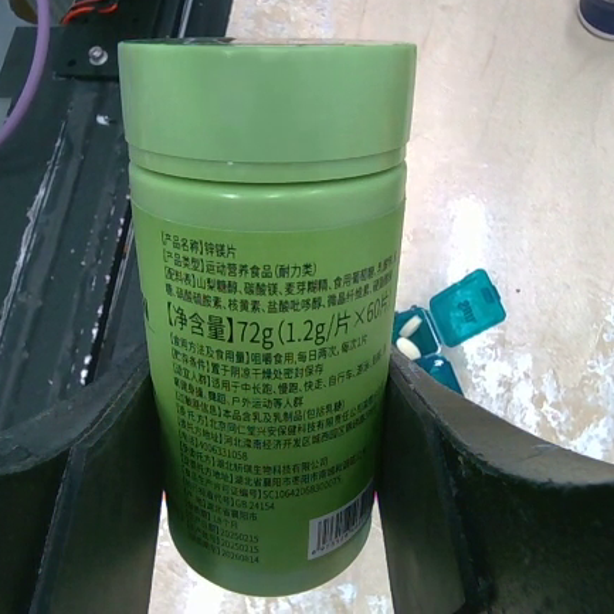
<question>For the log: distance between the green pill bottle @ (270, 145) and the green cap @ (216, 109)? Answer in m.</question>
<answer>0.009 meters</answer>
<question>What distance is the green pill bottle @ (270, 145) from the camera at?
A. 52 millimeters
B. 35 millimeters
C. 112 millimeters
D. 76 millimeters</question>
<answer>D</answer>
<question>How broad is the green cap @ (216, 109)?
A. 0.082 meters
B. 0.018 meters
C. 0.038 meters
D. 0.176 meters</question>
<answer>B</answer>
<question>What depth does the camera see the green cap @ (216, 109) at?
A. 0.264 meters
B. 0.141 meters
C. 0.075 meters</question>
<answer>C</answer>
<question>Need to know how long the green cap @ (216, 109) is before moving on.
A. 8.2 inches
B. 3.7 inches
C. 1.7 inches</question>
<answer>C</answer>
